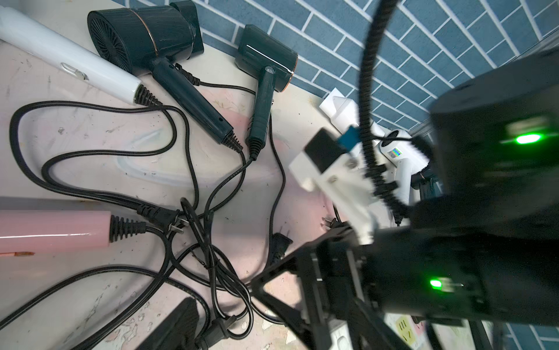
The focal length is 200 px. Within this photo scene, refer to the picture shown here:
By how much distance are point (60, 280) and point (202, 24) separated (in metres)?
0.419

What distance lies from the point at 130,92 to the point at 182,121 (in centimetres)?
6.5

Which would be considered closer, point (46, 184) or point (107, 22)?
point (46, 184)

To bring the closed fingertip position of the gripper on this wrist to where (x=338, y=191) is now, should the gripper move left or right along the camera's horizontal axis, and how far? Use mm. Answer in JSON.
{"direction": "right", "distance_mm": 50}

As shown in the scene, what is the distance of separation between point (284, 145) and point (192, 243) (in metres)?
0.224

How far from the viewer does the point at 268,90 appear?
1.152ft

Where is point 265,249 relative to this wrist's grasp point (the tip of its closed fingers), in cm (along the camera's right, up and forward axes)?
(-1.0, -2.8, 17.2)

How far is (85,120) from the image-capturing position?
0.736 ft

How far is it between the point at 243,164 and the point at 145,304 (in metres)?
0.193

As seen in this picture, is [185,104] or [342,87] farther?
[342,87]

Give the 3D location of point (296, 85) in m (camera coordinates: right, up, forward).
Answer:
(0.059, 0.244, 0.500)

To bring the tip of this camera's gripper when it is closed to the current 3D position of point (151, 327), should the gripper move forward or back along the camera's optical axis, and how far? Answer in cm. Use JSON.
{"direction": "forward", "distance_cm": 8.6}

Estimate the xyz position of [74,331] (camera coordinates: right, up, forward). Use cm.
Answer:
(-16.2, -10.9, 15.8)

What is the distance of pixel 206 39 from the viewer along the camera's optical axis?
1.284ft

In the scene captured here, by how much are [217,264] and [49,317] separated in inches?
5.29

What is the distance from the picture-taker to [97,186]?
0.205m

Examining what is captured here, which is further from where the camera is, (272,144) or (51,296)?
(272,144)

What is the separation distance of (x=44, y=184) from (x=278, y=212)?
0.254m

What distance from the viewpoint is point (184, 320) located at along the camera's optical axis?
0.257 ft

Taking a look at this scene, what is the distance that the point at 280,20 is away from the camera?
1.243ft

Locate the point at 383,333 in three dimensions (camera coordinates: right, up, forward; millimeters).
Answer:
(39, -49, 70)

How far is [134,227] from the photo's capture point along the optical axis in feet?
0.631

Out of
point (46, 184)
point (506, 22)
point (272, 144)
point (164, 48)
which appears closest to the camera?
point (46, 184)

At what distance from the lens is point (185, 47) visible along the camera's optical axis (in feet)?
0.971

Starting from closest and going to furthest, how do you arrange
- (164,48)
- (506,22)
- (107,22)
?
(107,22) → (164,48) → (506,22)

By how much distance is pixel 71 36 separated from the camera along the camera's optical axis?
0.835 feet

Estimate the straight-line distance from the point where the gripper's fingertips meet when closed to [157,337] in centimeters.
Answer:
4.9
